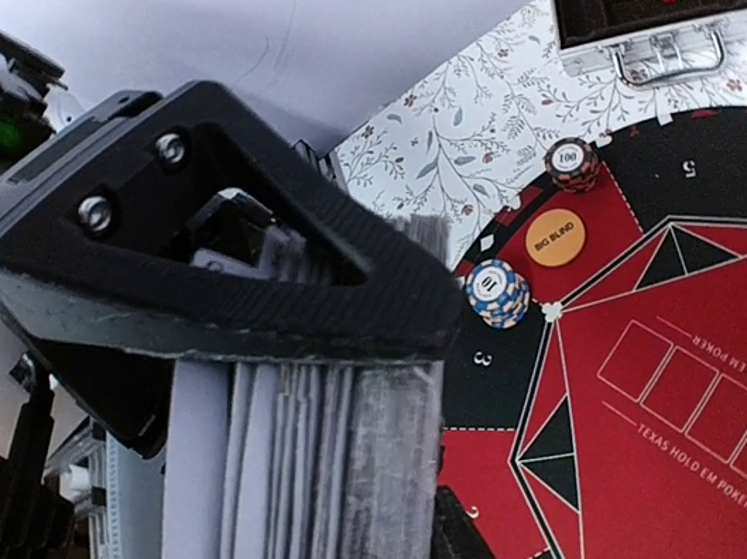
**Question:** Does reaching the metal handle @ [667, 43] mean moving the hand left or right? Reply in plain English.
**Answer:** Aligning the TCP with the metal handle @ [667, 43] requires a shift to the right.

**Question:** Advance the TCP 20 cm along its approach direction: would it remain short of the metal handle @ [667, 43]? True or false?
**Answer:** true

